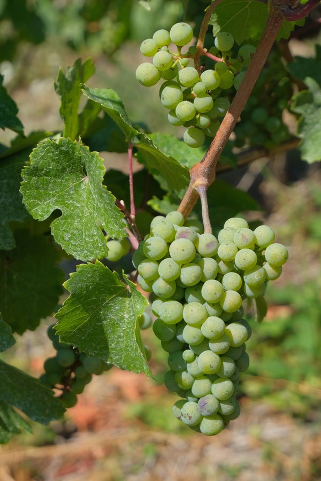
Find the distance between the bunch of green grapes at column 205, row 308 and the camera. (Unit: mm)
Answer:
487
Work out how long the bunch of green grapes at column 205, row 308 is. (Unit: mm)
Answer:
130
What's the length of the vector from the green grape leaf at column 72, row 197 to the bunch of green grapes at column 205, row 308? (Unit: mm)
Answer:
112
